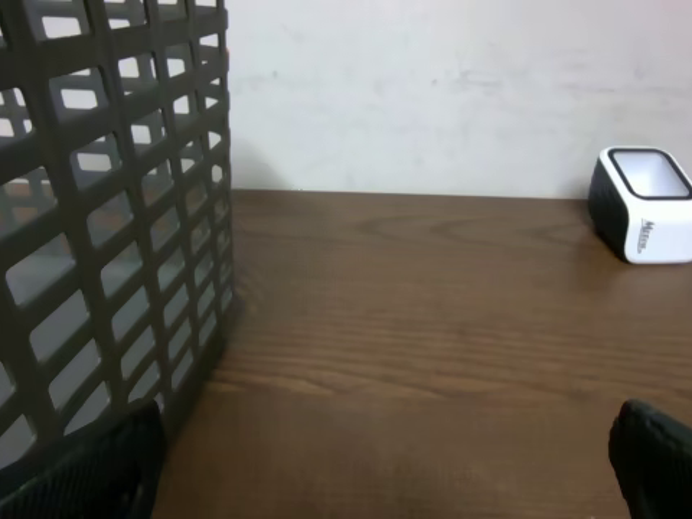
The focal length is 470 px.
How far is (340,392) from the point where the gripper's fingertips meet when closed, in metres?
0.237

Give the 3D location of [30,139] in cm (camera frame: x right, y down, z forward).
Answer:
(-9.1, -3.5, 14.4)

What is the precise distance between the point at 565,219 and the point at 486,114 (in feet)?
0.516

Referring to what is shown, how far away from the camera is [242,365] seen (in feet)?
1.151

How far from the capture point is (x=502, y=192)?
23.14 inches

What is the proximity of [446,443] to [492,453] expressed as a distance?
0.093 feet

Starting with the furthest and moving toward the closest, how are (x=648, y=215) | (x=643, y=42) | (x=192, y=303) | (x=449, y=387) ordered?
(x=643, y=42), (x=648, y=215), (x=449, y=387), (x=192, y=303)

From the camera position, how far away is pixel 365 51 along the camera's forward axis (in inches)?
20.07

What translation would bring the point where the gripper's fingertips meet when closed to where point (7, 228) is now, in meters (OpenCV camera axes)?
(-0.107, -0.043, 0.052)

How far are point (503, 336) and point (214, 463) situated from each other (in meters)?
0.229

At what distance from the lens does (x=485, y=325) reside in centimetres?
38.0

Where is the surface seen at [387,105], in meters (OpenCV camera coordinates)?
(0.048, -0.178, 0.540)

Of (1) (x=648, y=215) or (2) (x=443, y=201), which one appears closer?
(1) (x=648, y=215)

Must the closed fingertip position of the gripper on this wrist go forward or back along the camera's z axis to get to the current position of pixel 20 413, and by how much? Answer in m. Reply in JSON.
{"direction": "forward", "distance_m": 0.058}

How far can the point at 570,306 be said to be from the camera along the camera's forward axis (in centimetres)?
39.7

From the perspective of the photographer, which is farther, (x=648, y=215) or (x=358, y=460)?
(x=648, y=215)

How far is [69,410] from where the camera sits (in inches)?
7.00

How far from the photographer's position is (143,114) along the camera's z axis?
0.650ft

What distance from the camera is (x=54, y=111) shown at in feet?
0.495

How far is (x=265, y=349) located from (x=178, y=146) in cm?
18.5

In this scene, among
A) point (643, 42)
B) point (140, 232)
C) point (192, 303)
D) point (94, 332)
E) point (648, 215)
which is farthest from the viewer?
point (643, 42)

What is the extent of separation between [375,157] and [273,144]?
12.4cm

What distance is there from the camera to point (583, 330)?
0.370 meters

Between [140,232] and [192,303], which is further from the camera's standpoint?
[192,303]

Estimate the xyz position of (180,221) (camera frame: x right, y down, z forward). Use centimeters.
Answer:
(-8.2, -1.9, 24.4)

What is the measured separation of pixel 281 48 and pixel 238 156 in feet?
0.452

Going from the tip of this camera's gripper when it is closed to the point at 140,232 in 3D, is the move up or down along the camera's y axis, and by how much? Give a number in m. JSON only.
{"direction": "up", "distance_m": 0.045}
